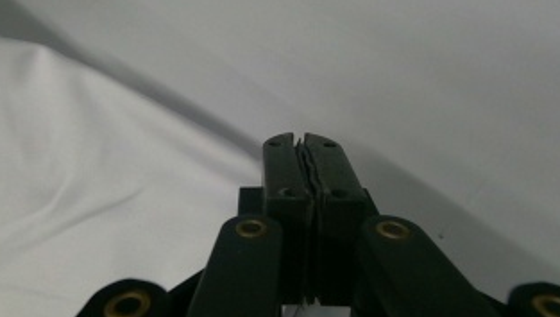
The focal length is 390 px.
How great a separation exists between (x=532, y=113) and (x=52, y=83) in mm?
171

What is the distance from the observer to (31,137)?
146 millimetres

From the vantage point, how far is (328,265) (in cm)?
7.7

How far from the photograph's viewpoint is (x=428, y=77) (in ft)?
0.43

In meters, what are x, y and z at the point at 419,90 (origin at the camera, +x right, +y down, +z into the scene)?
(0.046, -0.023, 0.129)

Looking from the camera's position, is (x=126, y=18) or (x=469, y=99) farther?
(x=126, y=18)

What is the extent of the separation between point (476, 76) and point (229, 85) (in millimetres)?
85

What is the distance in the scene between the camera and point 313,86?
0.14m

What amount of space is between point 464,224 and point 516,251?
0.01 m

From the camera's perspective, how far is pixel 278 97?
5.54 inches

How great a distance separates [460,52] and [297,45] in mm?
56

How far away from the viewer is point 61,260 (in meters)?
0.12

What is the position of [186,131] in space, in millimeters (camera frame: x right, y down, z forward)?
(-35, -10, 144)

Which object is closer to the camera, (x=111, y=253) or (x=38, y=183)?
(x=111, y=253)

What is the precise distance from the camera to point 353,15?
146mm

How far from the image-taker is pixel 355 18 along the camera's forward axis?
14.6 cm

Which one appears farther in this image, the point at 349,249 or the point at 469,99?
the point at 469,99

